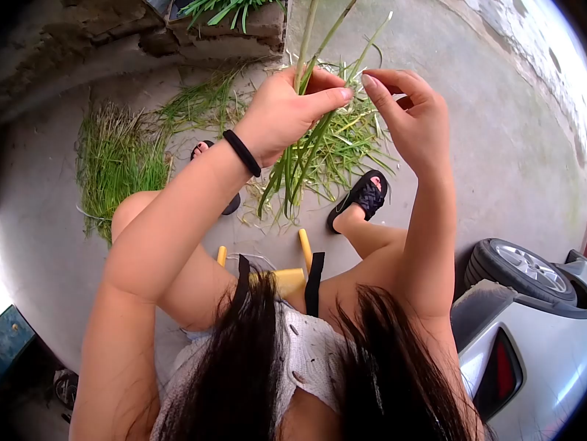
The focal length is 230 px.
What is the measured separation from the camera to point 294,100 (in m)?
0.17

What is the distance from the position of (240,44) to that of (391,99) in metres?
0.56

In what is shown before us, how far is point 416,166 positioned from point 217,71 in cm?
69.2

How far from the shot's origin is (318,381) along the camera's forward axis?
0.19 m

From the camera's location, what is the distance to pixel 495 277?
1.661 feet

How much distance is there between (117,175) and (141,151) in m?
0.13

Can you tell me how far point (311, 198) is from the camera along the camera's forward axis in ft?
2.45

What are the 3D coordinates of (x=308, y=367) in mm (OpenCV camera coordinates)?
(18, 166, 215)

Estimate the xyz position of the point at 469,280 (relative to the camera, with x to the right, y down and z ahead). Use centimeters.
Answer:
(72.8, 24.6, 68.9)

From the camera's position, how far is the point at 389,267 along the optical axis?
1.050 ft

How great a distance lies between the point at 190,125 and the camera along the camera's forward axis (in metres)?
0.65

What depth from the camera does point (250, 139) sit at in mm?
168

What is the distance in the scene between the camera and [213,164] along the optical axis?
0.17 meters

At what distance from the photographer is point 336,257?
31.84 inches

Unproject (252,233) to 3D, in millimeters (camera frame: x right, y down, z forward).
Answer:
(-140, 45, 764)
